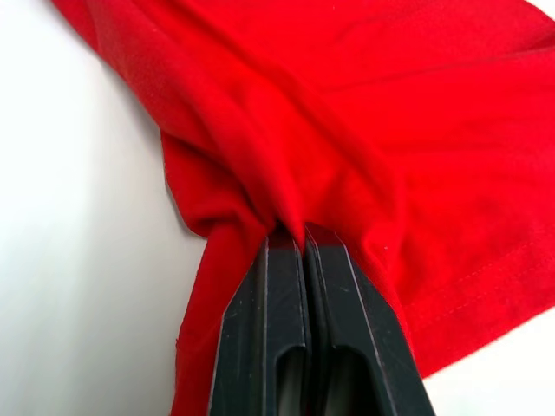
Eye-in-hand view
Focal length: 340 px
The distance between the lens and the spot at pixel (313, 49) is 14.6 centimeters.
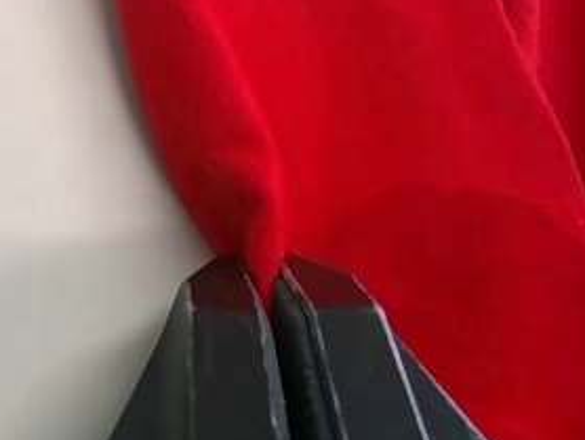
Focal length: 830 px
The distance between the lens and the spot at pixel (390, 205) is 11.2 centimeters.
